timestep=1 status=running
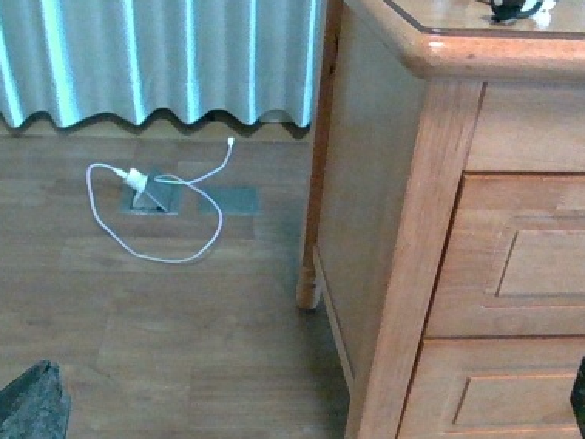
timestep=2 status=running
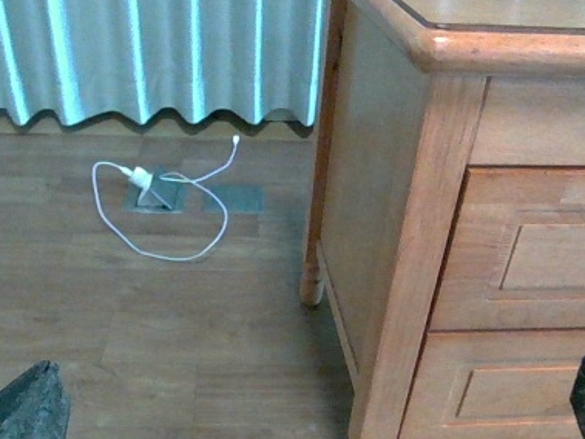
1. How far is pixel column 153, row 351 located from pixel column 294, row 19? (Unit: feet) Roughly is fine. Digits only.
3
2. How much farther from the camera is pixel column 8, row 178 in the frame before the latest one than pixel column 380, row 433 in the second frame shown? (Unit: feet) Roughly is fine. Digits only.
2
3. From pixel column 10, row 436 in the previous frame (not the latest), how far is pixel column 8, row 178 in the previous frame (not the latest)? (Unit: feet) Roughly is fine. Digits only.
4
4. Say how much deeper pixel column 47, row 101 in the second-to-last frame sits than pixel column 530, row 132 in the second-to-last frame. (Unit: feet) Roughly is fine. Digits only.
3
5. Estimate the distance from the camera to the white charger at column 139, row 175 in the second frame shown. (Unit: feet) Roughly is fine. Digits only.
4
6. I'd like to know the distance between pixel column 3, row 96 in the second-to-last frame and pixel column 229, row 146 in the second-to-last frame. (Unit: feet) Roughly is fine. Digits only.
2
